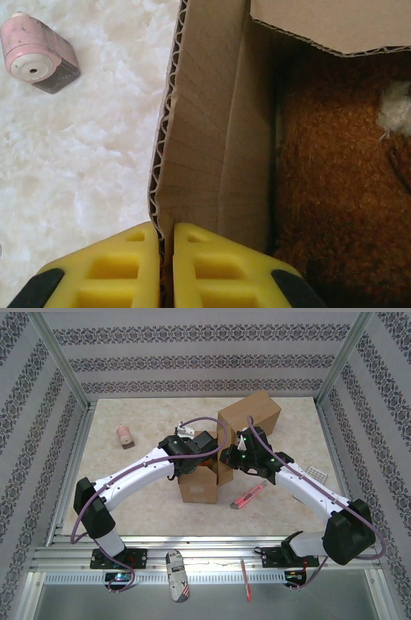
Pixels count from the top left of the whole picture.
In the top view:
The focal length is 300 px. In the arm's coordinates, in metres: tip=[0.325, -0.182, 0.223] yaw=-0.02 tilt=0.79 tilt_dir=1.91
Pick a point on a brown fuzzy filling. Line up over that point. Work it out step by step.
Brown fuzzy filling: at (339, 180)
Where the gripper would land: (243, 222)
Offset right in the picture ~ 0.073 m
Offset up in the picture ~ 0.028 m
Picture right, in the arm's axes = (cos(yaw), sin(yaw)) = (cos(-0.02), sin(-0.02)) = (1.000, -0.020)
Picture up, in the arm's axes = (-sin(yaw), cos(yaw)) = (0.020, 1.000)
Move = offset right * picture right + offset up * picture up = 0.073 * (1.000, -0.020) + 0.028 * (0.020, 1.000) = (0.074, 0.027) m
Target = tip + move = (0.325, -0.182) + (0.074, 0.027) = (0.399, -0.155) m
Length of the move = sqrt(0.074**2 + 0.027**2) = 0.079 m
Lined up to begin with (within 0.02 m)? 0.079 >= 0.02, so no
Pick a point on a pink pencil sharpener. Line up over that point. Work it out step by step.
Pink pencil sharpener: at (39, 55)
Where the gripper would land: (243, 222)
Offset right in the picture ~ -0.207 m
Offset up in the picture ~ 0.179 m
Picture right, in the arm's axes = (cos(yaw), sin(yaw)) = (cos(-0.02), sin(-0.02)) = (1.000, -0.020)
Picture up, in the arm's axes = (-sin(yaw), cos(yaw)) = (0.020, 1.000)
Move = offset right * picture right + offset up * picture up = -0.207 * (1.000, -0.020) + 0.179 * (0.020, 1.000) = (-0.203, 0.183) m
Target = tip + move = (0.325, -0.182) + (-0.203, 0.183) = (0.122, 0.001) m
Length of the move = sqrt((-0.203)**2 + 0.183**2) = 0.273 m
Lined up to begin with (within 0.02 m)? 0.273 >= 0.02, so no
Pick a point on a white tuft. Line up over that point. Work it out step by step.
White tuft: at (397, 105)
Where the gripper would land: (243, 222)
Offset right in the picture ~ 0.115 m
Offset up in the picture ~ 0.078 m
Picture right, in the arm's axes = (cos(yaw), sin(yaw)) = (cos(-0.02), sin(-0.02)) = (1.000, -0.020)
Picture up, in the arm's axes = (-sin(yaw), cos(yaw)) = (0.020, 1.000)
Move = offset right * picture right + offset up * picture up = 0.115 * (1.000, -0.020) + 0.078 * (0.020, 1.000) = (0.117, 0.076) m
Target = tip + move = (0.325, -0.182) + (0.117, 0.076) = (0.442, -0.106) m
Length of the move = sqrt(0.117**2 + 0.076**2) = 0.140 m
Lined up to begin with (within 0.02 m)? 0.140 >= 0.02, so no
